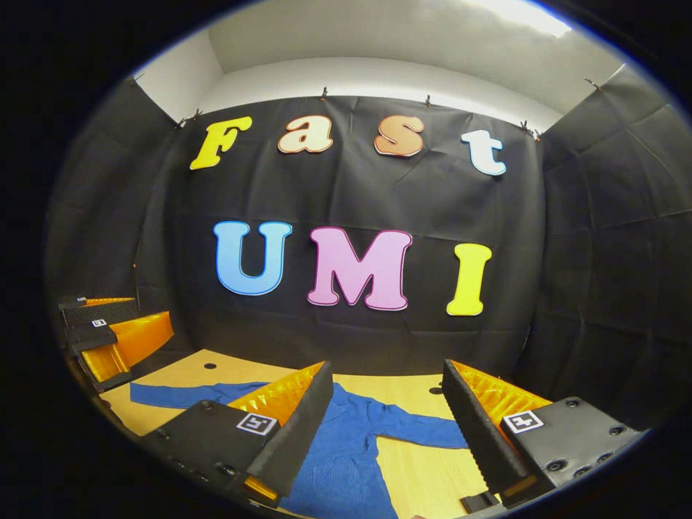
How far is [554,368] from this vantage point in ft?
1.741

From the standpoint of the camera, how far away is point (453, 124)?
2.746 ft

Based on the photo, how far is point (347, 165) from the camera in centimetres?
81.9

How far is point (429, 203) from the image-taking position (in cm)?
80.4

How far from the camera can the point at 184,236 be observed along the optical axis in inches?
32.53

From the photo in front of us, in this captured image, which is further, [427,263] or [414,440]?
[427,263]

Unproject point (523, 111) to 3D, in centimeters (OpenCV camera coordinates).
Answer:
(112.4, -118.1, 90.0)

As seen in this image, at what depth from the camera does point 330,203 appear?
81.6 centimetres

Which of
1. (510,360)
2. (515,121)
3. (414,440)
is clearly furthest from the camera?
(515,121)

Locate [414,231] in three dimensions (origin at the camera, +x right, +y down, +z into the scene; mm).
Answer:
(242, -114, 797)

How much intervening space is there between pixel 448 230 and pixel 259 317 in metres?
0.802

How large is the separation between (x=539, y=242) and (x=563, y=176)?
40.4 centimetres

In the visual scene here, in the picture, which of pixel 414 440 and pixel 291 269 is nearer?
pixel 414 440

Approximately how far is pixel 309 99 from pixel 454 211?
91.4 centimetres

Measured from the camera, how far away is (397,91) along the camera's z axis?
3.049ft

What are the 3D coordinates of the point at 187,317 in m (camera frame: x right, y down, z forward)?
(-0.717, 0.273, 0.824)

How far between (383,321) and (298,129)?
967 mm

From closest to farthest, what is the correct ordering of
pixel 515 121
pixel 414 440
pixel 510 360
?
pixel 414 440 → pixel 510 360 → pixel 515 121

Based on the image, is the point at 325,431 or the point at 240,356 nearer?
the point at 325,431

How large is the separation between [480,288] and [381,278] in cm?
39.7

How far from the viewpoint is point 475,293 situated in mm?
782

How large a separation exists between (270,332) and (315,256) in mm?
372

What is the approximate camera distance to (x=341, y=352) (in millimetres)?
805
